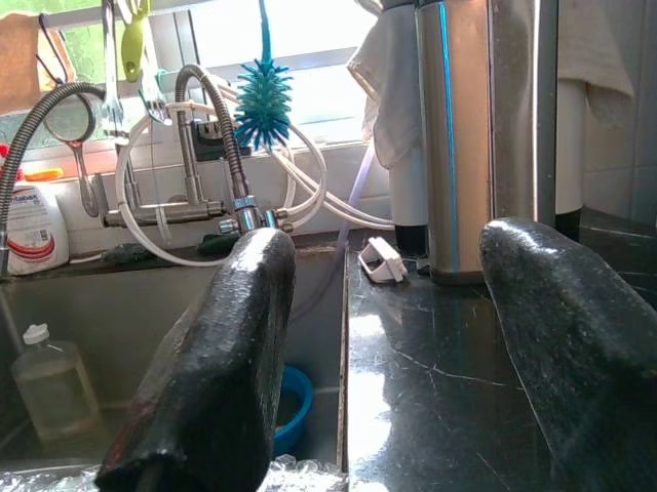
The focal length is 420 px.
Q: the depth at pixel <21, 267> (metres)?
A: Approx. 0.584 m.
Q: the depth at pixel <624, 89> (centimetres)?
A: Approx. 39.9 cm.
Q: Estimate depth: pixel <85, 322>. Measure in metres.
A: Approx. 0.586 m.
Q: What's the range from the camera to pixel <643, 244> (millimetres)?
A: Approx. 392 mm.
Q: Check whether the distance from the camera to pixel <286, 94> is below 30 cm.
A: No.
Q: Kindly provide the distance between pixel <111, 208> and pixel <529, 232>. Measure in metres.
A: Approx. 0.622 m.
